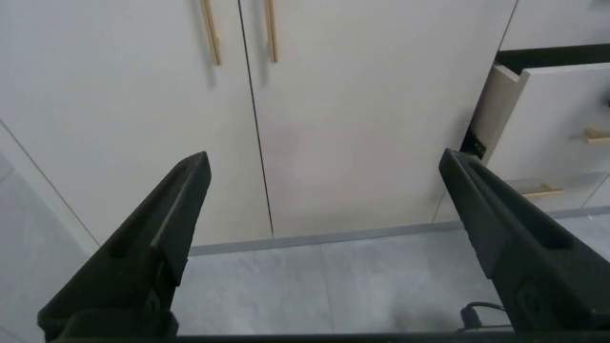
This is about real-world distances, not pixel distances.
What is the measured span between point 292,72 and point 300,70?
0.045 feet

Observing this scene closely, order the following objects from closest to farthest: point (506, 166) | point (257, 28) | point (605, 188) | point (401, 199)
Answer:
1. point (257, 28)
2. point (506, 166)
3. point (401, 199)
4. point (605, 188)

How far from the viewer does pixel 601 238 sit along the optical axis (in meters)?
0.88

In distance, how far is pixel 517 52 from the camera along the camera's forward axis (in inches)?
20.64

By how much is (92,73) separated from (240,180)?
29.1 centimetres

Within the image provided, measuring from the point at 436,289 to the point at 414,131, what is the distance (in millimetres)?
437

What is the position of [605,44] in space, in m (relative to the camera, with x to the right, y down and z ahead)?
(0.507, -0.219, 0.517)

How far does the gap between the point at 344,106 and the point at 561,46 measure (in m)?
0.37

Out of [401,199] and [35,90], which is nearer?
[35,90]

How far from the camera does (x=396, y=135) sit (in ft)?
1.93

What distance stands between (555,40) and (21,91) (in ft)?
2.68

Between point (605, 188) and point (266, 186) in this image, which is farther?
point (605, 188)

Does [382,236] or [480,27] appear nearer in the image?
[480,27]

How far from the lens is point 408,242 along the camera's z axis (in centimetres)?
87.7

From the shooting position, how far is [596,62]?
53.3cm

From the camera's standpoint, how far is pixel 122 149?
519 millimetres

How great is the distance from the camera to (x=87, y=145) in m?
0.51

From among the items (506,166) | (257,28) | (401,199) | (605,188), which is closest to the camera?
(257,28)

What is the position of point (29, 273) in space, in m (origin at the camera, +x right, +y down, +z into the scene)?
(-0.466, 0.169, 0.519)

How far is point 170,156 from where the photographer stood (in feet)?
1.79

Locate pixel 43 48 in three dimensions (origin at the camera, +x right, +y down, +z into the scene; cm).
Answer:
(-34.1, -16.5, 40.1)

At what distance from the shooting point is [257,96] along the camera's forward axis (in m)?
0.50

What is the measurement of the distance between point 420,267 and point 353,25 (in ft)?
2.12
